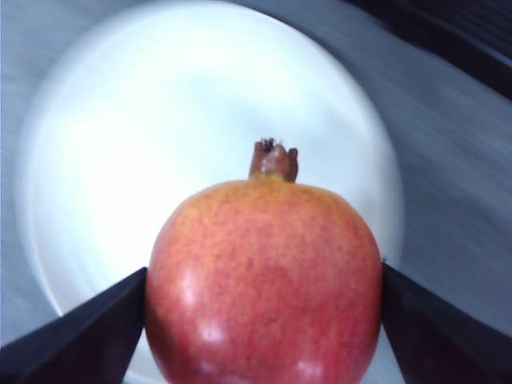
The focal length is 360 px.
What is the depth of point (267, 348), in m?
0.086
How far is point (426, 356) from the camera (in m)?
0.090
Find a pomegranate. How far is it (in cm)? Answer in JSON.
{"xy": [264, 284], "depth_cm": 8.9}
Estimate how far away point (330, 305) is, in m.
0.092
